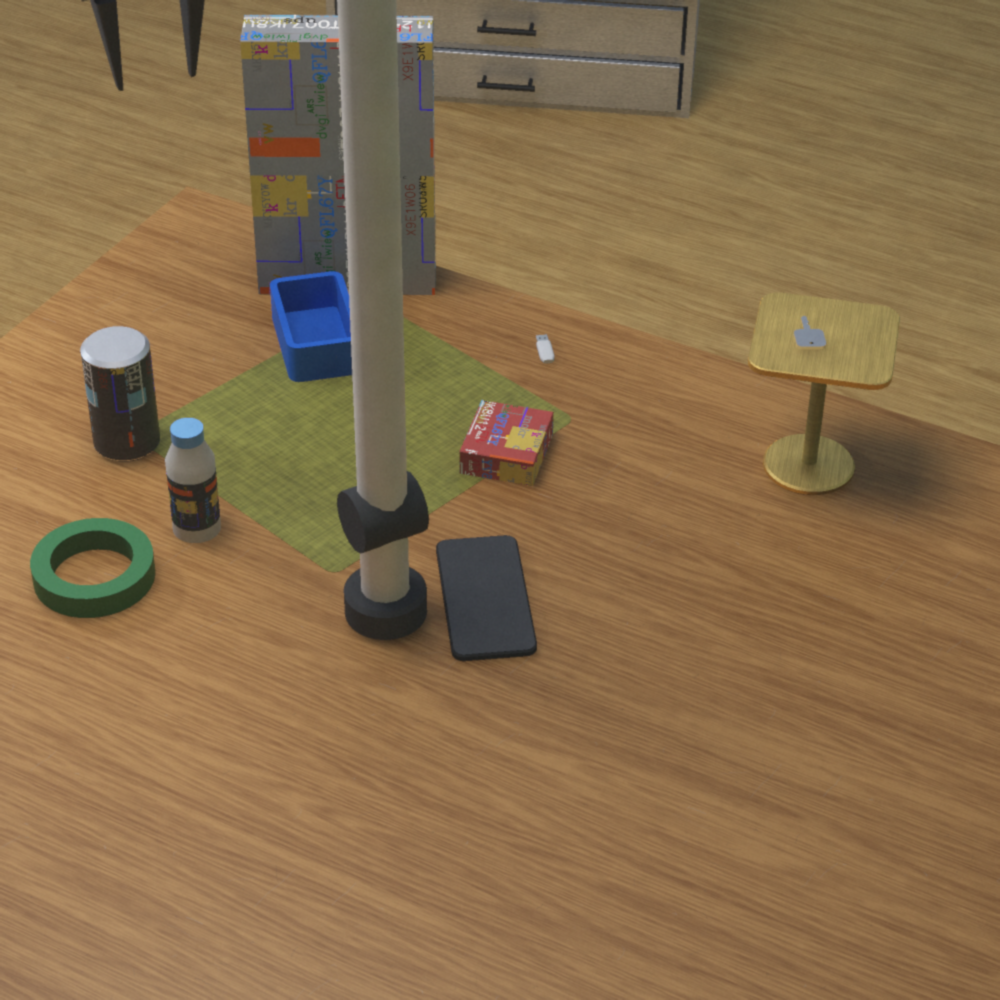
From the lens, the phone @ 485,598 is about 2.04 m away.
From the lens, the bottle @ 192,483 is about 2.06 m away.
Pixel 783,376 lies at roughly 2.06 m from the camera.
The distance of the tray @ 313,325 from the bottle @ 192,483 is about 0.36 m.
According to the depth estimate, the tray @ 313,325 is 2.37 m from the camera.
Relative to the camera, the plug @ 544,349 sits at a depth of 2.33 m.
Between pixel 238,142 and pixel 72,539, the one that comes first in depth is pixel 72,539.
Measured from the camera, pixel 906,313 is 3.50 m away.
